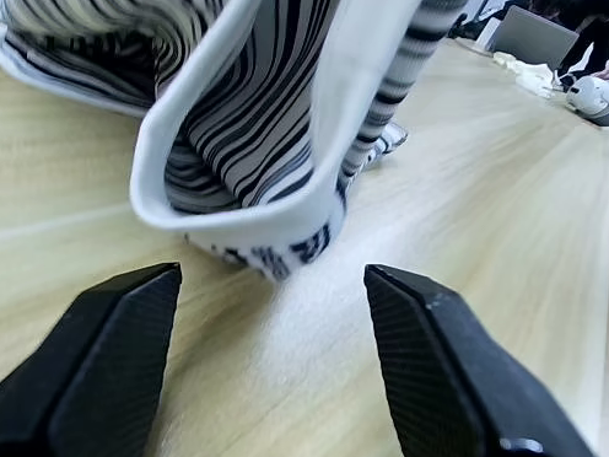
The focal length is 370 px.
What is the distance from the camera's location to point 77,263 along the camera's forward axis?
111mm

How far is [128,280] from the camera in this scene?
0.078 m

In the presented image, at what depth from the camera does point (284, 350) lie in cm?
11.7

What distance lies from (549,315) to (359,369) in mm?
126

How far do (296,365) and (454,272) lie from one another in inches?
4.35

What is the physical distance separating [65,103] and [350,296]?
6.11 inches

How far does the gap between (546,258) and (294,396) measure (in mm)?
207

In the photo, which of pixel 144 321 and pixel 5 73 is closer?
pixel 144 321

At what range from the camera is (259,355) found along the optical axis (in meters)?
0.112

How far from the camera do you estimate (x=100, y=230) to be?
0.124 meters

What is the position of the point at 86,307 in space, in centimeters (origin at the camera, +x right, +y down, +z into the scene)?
(-4.0, 1.4, 6.5)

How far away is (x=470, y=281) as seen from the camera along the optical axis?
18.9cm

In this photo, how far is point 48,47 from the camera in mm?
167

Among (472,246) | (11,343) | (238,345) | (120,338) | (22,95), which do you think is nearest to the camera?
(120,338)

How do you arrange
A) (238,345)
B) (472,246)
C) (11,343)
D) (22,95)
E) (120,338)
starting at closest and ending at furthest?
1. (120,338)
2. (11,343)
3. (238,345)
4. (22,95)
5. (472,246)

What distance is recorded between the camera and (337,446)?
100mm

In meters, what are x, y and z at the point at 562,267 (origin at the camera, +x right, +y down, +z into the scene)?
(0.160, 0.025, 0.240)

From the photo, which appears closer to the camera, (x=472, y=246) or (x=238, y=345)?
(x=238, y=345)

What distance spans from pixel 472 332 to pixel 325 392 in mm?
62

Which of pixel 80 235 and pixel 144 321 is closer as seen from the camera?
pixel 144 321

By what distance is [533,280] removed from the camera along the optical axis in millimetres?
212

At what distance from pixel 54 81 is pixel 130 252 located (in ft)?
0.347

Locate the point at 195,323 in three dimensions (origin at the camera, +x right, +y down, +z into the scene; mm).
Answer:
(-34, 30, 112)
